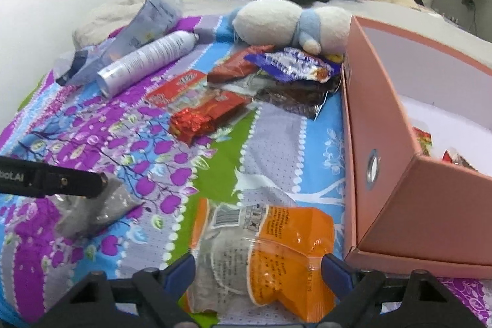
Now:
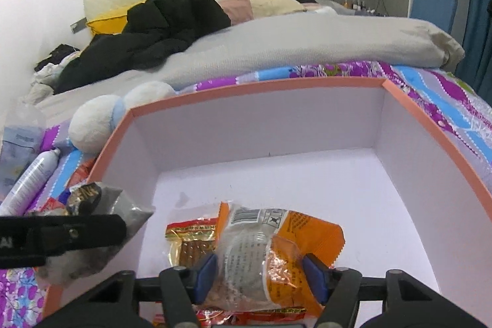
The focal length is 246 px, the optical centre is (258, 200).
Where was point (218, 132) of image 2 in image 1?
[411, 68]
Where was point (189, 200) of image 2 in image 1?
hidden
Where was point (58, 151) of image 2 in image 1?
[197, 36]
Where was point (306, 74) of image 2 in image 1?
hidden
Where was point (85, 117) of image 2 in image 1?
[270, 9]
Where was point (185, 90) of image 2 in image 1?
hidden
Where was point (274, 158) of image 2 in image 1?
[436, 107]
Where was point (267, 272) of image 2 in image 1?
moved
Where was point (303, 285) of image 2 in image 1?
moved
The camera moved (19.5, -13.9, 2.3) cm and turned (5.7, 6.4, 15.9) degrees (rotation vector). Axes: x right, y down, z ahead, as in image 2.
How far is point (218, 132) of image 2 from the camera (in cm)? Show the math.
Same point in image 1: (411, 68)
Lens distortion: too large to triangulate
Estimated depth ~ 30.7 cm
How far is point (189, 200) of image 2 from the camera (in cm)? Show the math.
Same point in image 1: hidden, so can't triangulate
Estimated depth ~ 31.0 cm
